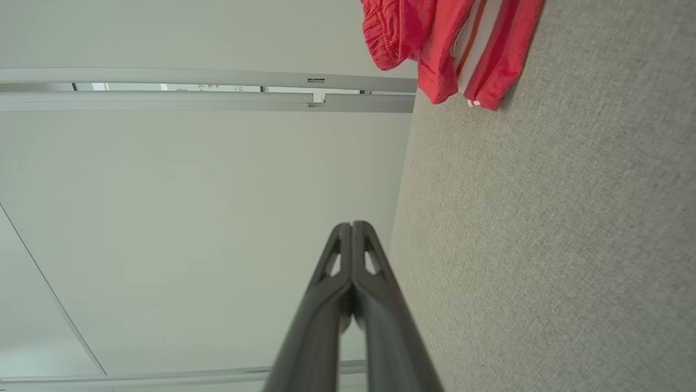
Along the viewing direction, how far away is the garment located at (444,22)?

21.5 centimetres

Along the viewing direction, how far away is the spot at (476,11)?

21.4 centimetres

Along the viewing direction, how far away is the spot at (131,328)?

102.5 centimetres

